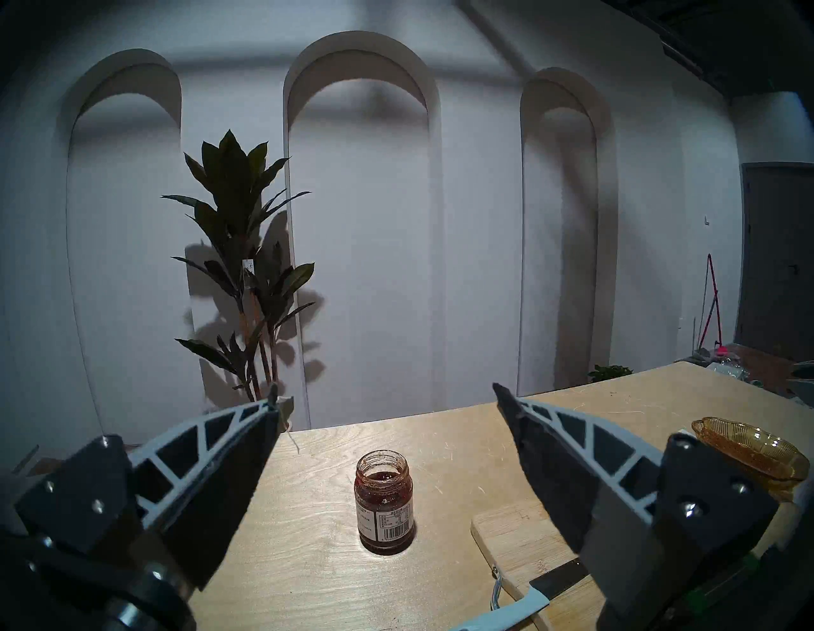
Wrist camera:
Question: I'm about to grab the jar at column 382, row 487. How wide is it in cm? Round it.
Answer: Around 5 cm, I'd say.

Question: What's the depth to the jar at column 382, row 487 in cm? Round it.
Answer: Its depth is about 27 cm.

